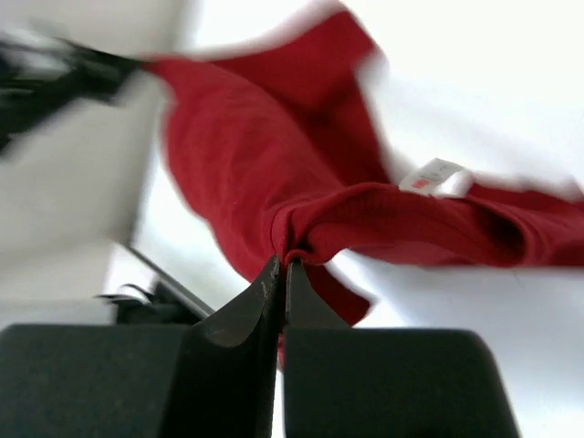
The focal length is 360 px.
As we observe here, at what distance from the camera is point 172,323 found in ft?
2.163

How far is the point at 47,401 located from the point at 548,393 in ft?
1.437

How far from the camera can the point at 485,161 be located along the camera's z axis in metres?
0.390

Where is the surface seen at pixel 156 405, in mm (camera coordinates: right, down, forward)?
(-12, 16, 30)

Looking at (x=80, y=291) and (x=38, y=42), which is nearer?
(x=38, y=42)

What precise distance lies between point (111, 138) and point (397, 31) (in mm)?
636

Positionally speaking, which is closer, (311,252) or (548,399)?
(311,252)

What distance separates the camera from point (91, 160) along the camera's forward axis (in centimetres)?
76.8

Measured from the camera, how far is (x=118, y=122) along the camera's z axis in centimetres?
78.6

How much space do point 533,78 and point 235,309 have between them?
0.415 m

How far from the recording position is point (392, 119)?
45.9cm

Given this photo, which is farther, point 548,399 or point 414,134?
point 414,134

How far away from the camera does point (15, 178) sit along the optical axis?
0.674 metres

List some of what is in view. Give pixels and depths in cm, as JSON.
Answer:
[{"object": "white label", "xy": [432, 175], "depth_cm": 40.8}]

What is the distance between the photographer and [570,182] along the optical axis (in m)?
0.344

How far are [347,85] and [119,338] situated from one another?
0.500 m

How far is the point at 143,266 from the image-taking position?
0.783 metres

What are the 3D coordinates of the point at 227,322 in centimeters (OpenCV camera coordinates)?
(-1.6, 2.4, 8.0)
